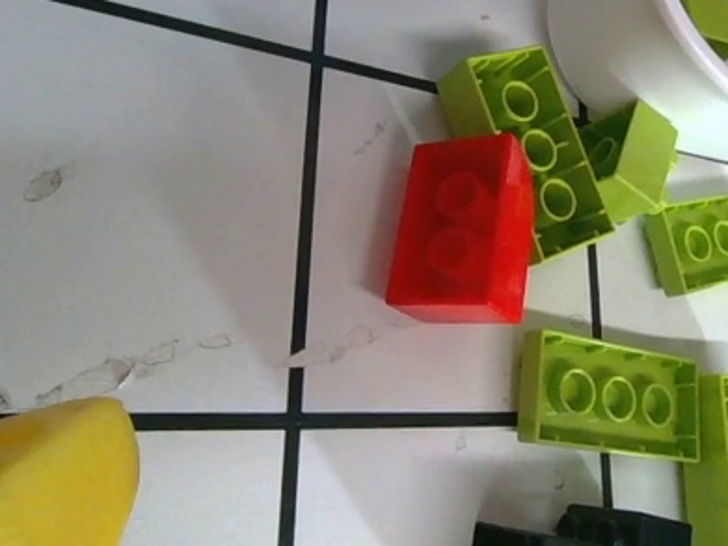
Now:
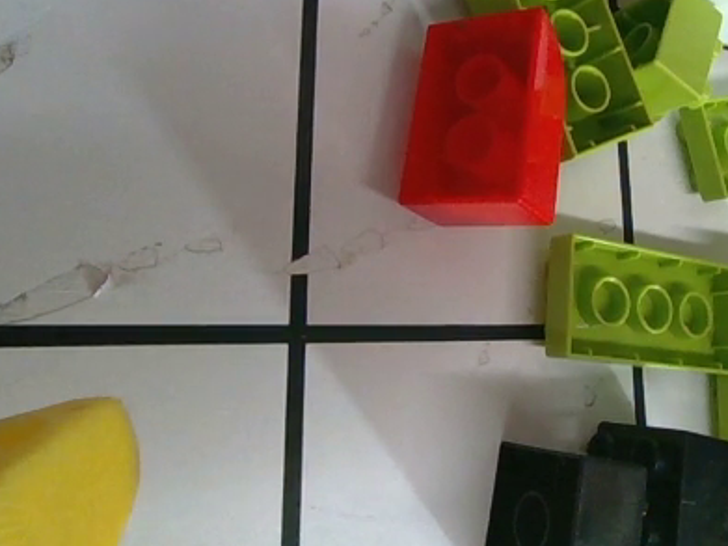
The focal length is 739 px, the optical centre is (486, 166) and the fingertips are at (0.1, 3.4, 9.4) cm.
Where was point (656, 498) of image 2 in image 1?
out of view
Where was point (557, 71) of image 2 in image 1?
[525, 187]
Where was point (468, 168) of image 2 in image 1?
[446, 273]
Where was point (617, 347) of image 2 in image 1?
[584, 434]
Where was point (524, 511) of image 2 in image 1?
out of view
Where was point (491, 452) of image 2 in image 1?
[466, 531]
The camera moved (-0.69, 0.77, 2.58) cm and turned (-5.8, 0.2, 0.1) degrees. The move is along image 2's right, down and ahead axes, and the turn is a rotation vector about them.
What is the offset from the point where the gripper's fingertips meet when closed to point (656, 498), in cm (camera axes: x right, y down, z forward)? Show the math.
Same point in image 1: out of view, so can't triangulate
Depth ≈ 17.0 cm
Right of the camera = (x − centre x) × depth / focal length = (656 − 486) × 17.0 / 739 = 3.9 cm
Down from the camera = (y − centre y) × depth / focal length = (498 − 166) × 17.0 / 739 = 7.6 cm
Offset = (right, down, depth) − fingertips = (3.9, 7.6, 17.0) − (0.1, 3.4, 9.4) = (3.8, 4.2, 7.6) cm
Between the fingers? no
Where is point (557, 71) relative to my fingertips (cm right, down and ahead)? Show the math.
Same point in image 1: (525, 187)
Lens distortion: small
Corrected for the turn = (525, 187) rotated by (5.8, -0.2, -0.1) degrees = (522, 112)
Disparity in y = 112 − 71 = 41 px
Pixels from centre = 112 − 166 = -54 px
Depth = (focal length × move down − pixels from centre × move ahead) / disparity = (739 × 0.77 − (-54) × 2.58) / 41 = (569.03 − (-139.32)) / 41 = 708.35 / 41 = 17.3 cm
Right of the camera = (x − centre x) × depth / focal length = (557 − 486) × 17.3 / 739 = 1.7 cm
Down from the camera = (y − centre y) × depth / focal length = (71 − 166) × 17.3 / 739 = -2.2 cm
Offset = (right, down, depth) − fingertips = (1.7, -2.2, 17.3) − (0.1, 3.4, 9.4) = (1.6, -5.6, 7.9) cm
Between the fingers? no
